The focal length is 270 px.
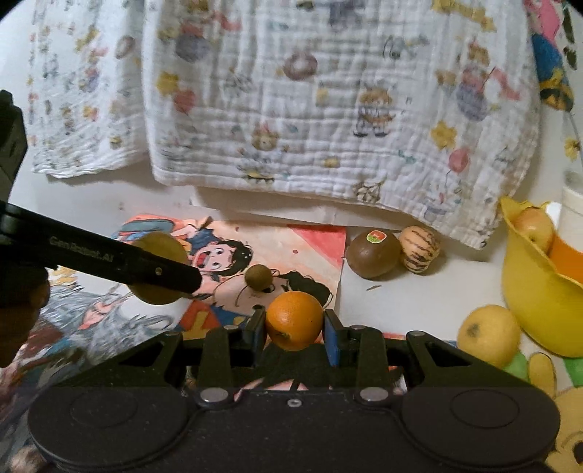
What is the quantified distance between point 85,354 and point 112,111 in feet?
1.104

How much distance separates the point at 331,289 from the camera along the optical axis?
283 mm

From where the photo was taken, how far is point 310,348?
0.214 meters

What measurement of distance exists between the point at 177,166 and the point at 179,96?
0.268 ft

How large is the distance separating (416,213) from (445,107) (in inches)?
4.79

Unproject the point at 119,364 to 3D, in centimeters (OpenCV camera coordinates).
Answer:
(-5.0, 3.2, 6.1)

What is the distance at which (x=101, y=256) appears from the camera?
10.3 cm

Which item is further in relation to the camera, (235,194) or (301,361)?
(235,194)

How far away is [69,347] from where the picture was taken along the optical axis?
0.188 meters

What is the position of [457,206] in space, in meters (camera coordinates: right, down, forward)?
(0.178, -0.048, 0.258)

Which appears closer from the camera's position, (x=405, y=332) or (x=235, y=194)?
(x=405, y=332)

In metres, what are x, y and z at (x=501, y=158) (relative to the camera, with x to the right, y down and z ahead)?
(0.219, -0.098, 0.214)

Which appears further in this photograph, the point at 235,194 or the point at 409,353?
the point at 235,194

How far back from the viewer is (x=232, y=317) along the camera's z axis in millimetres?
246

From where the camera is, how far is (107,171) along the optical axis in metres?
0.404

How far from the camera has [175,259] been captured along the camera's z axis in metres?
0.185

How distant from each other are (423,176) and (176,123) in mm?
275

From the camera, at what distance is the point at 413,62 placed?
20.3 cm

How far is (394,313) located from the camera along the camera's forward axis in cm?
24.9

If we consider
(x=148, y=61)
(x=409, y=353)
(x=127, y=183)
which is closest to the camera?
(x=409, y=353)

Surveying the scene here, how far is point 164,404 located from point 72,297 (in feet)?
1.027

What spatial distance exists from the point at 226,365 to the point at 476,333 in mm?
180

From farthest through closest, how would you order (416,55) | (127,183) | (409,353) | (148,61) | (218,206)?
(127,183)
(218,206)
(148,61)
(416,55)
(409,353)
